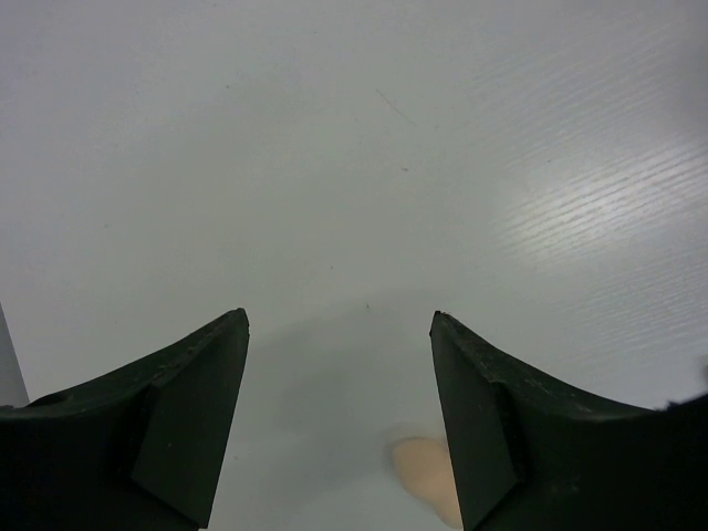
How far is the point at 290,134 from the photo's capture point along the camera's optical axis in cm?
30.4

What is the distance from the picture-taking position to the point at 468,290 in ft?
0.89

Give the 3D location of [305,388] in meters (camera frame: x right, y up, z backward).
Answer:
(-0.036, -0.084, -0.298)

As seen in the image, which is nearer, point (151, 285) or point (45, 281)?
point (151, 285)

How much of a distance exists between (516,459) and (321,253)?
0.769ft

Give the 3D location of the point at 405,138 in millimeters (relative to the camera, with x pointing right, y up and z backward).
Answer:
(31, 83, -283)

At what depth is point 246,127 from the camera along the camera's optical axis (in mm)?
313

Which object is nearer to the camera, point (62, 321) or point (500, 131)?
point (500, 131)

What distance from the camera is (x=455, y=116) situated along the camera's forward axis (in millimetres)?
275

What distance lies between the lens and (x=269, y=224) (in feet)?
1.01

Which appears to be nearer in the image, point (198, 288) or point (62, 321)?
point (198, 288)

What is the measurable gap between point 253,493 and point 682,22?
400 millimetres

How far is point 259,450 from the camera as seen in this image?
30.6 centimetres

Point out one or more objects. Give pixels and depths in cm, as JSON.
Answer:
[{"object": "beige sponge", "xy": [426, 470], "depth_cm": 26.6}]

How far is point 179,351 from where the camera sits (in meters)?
0.10

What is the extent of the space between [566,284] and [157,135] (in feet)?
1.01

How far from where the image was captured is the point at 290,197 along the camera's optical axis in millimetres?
303

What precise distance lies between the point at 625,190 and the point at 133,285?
34.6 centimetres
